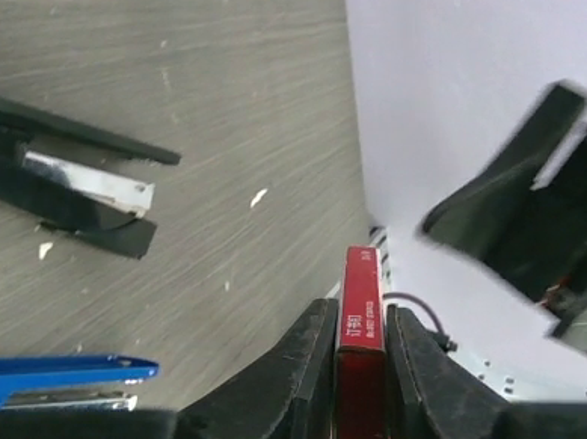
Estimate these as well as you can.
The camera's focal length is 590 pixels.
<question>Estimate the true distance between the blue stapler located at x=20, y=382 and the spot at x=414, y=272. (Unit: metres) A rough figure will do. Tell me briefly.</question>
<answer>Between the blue stapler located at x=20, y=382 and the spot at x=414, y=272, the distance is 0.68 metres.</answer>
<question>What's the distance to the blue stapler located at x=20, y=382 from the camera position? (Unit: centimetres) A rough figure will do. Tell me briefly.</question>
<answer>The blue stapler located at x=20, y=382 is at a depth of 28 centimetres.</answer>
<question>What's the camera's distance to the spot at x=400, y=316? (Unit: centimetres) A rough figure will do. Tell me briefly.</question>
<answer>The depth of the spot at x=400, y=316 is 13 centimetres.</answer>
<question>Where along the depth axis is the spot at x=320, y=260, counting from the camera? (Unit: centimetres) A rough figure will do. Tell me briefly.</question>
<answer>The z-distance from the camera to the spot at x=320, y=260 is 67 centimetres.</answer>
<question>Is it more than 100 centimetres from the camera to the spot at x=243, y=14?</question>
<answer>No.</answer>
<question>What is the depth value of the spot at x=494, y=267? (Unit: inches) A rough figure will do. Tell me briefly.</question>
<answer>Seen from the camera, the spot at x=494, y=267 lies at a depth of 11 inches.</answer>
